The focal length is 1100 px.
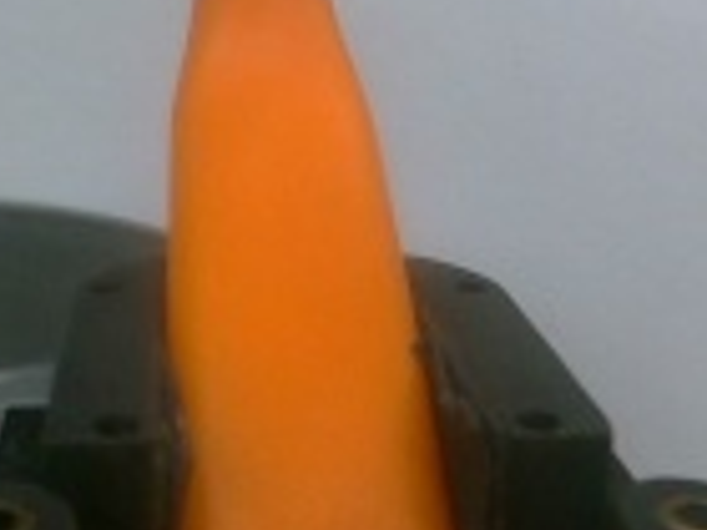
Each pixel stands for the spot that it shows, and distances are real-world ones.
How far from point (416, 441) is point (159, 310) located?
31mm

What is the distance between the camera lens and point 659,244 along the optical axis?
0.740ft

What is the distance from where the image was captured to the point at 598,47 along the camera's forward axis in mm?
274

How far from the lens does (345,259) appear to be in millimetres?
105

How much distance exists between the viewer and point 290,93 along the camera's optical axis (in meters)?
0.131

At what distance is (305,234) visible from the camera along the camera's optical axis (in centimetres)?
10.7

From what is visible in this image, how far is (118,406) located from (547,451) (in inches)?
1.22

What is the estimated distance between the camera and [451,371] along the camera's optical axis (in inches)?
3.56

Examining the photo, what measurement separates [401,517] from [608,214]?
156 millimetres

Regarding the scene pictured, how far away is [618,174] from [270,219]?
5.73 inches

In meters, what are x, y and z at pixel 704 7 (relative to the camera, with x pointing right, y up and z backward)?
(0.085, 0.064, -0.290)

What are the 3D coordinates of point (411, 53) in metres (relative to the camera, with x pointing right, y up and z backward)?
(0.013, 0.051, -0.268)

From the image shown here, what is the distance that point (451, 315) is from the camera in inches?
3.90

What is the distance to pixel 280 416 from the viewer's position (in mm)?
89

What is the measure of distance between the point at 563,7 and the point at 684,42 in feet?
0.098

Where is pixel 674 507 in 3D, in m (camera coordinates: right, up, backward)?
(0.021, -0.016, -0.076)

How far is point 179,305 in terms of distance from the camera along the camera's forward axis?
10.3 cm

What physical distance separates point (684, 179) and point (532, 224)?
0.120 feet
